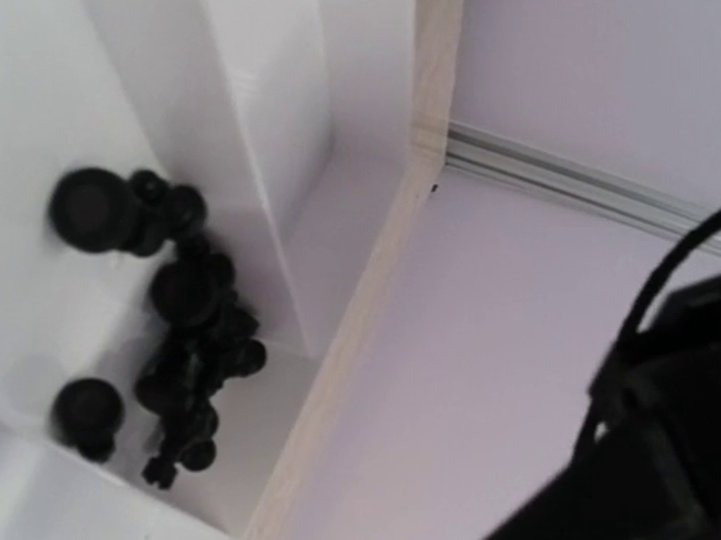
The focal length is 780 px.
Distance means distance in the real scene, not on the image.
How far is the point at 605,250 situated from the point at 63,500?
2.058 ft

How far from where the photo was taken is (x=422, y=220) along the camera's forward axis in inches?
30.10

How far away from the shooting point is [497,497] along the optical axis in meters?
0.643

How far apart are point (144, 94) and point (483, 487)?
547mm

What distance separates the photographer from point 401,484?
2.132 feet

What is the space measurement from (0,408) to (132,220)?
54 mm

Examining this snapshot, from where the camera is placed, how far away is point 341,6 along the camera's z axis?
0.897 feet

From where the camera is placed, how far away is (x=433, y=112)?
0.602m

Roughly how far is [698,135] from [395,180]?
0.420 metres

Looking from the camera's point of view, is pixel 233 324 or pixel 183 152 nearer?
pixel 183 152

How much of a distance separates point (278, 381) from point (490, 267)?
1.477 feet

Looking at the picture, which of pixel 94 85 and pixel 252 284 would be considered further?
pixel 252 284

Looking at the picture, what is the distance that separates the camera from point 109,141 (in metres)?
0.177

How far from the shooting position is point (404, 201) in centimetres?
61.2

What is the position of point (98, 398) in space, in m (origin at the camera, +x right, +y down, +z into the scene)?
(-0.067, 0.033, 0.194)

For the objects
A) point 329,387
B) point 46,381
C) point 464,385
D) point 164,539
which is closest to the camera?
point 46,381

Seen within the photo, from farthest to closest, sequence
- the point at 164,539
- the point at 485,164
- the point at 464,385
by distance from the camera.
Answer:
the point at 485,164 > the point at 464,385 > the point at 164,539

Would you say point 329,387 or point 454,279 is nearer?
point 329,387

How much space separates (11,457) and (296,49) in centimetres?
16.8

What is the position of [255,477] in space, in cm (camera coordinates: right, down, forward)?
(-4.1, 8.2, 30.3)

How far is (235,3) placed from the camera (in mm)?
212

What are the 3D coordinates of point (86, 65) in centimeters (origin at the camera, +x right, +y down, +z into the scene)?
(-5.8, -4.3, 15.7)

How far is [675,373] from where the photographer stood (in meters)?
0.125
